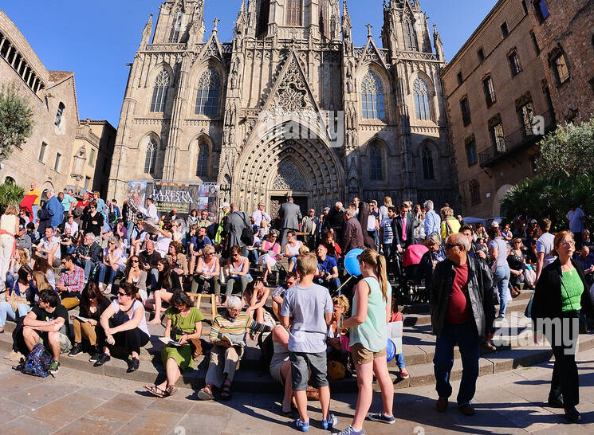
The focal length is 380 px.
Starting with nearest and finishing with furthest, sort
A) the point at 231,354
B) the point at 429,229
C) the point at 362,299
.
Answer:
1. the point at 362,299
2. the point at 231,354
3. the point at 429,229

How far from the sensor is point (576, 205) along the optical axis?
11001 mm

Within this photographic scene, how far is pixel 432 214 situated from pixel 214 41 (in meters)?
26.7

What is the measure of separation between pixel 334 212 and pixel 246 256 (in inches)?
104

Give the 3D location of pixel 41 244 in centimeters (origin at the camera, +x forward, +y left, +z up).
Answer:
(957, 623, -59)

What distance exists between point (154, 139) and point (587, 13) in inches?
1032

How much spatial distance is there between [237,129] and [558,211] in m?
19.9

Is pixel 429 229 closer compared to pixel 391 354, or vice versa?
pixel 391 354

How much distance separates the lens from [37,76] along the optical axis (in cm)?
2541

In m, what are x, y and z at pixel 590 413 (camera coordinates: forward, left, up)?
(3.67, -2.60, -1.69)

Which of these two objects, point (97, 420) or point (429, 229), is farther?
point (429, 229)

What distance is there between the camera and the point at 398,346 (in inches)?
192

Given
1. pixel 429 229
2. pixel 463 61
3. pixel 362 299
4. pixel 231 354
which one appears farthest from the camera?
pixel 463 61

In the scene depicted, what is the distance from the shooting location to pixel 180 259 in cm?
839

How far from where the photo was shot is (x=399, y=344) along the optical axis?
4.88m

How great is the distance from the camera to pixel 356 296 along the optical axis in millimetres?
3577

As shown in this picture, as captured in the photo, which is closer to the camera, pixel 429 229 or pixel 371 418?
pixel 371 418

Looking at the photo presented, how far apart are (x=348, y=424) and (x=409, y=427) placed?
55 centimetres

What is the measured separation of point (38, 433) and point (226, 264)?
5.09 metres

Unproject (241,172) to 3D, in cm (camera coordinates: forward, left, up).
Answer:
(2547, 371, 317)

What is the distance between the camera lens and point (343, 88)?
2725 centimetres

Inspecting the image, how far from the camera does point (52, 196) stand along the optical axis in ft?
37.4

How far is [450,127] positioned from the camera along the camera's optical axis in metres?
27.5
